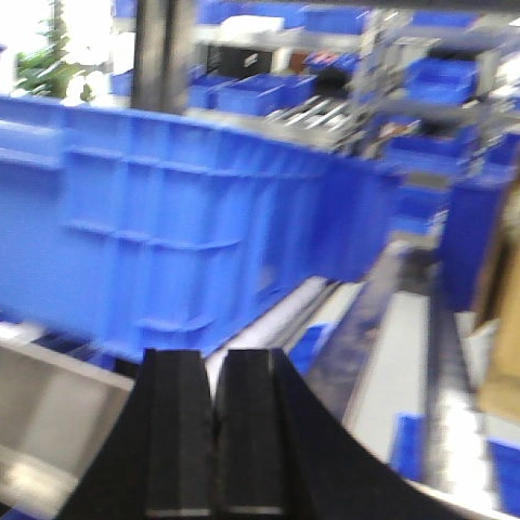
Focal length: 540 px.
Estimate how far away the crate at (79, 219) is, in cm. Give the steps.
Physical size ≈ 16.9 cm
Endpoints: (60, 329), (100, 109)
Size in the image = √((100 - 60)² + (329 - 109)²) = 224 px
Depth = focal length · physical size / size in the image = 540 · 16.9 / 224 = 40.7 cm
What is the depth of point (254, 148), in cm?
40.3
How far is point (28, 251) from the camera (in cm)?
41.3
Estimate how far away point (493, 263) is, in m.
0.42
